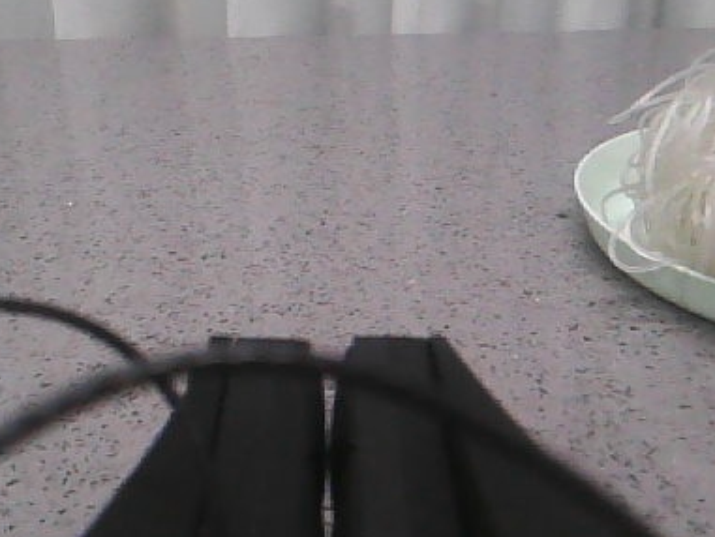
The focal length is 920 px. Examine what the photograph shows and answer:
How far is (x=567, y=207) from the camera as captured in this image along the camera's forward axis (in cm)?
39.5

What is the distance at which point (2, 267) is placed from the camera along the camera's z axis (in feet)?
1.166

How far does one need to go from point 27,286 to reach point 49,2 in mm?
431

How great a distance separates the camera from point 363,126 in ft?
1.636

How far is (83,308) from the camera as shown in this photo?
32.6 centimetres

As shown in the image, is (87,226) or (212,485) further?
(87,226)

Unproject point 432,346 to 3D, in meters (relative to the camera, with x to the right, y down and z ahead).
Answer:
(0.009, 0.009, 0.113)

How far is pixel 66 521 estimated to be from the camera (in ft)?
0.760

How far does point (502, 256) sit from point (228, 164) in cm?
16.0

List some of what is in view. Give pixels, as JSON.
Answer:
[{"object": "plate", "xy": [612, 220]}]

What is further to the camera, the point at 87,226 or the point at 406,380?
the point at 87,226

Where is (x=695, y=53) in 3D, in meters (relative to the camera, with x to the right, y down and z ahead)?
(0.229, -0.146, 0.623)

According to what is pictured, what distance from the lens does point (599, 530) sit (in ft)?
0.246

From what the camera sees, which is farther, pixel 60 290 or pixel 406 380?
pixel 60 290

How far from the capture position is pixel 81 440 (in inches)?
10.21

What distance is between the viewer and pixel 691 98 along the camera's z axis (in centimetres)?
29.9

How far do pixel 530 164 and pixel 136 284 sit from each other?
0.201 meters

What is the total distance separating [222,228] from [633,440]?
192mm
